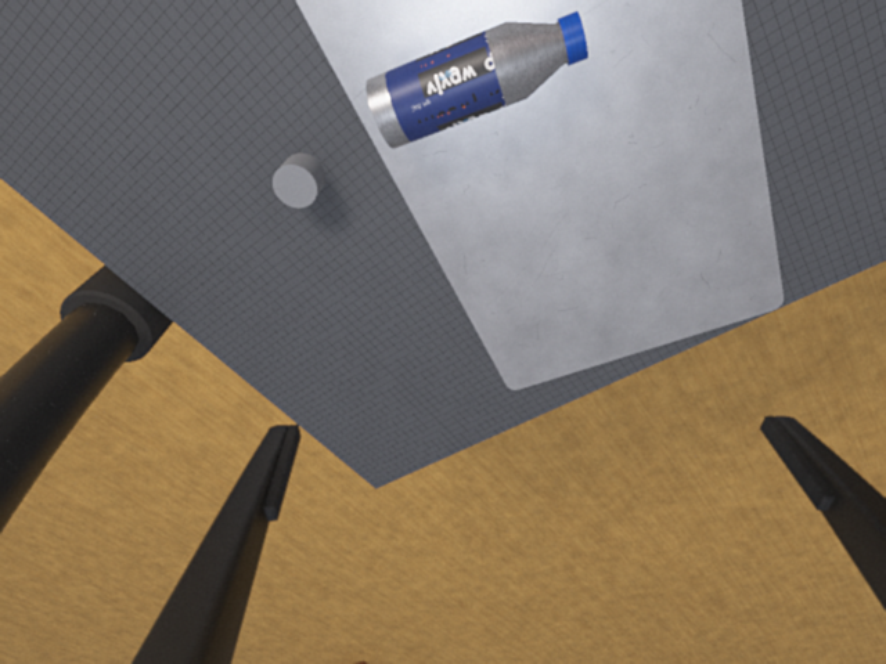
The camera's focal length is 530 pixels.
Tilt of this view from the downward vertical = 36 degrees
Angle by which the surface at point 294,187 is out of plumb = 90 degrees
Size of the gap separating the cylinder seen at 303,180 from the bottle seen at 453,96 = 2.8 in
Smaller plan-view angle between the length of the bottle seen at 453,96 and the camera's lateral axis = 21 degrees
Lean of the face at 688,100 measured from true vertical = 90 degrees
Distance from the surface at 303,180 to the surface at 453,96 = 5.5 in
